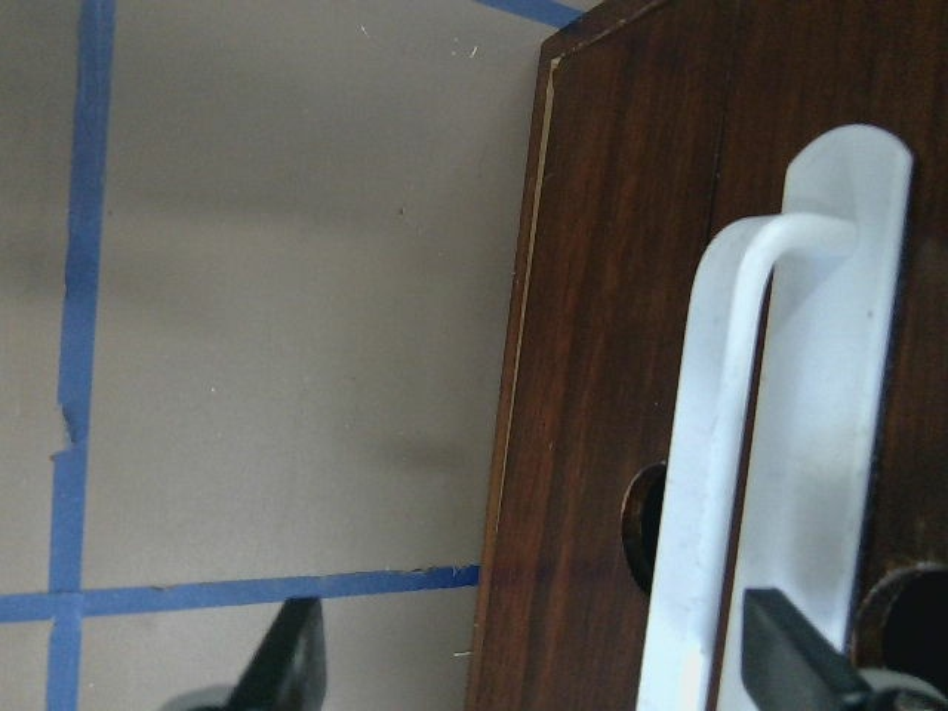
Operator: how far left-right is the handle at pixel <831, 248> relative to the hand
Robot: 2.4 inches right
